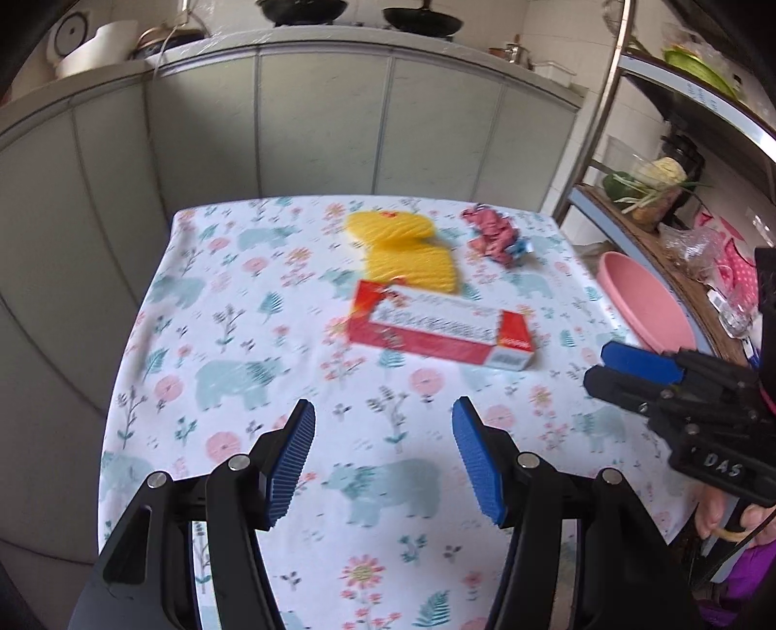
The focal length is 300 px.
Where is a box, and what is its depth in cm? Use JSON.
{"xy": [400, 318], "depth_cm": 20.1}
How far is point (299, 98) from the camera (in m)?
0.668
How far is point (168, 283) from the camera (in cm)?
21.7
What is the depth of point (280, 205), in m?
0.305
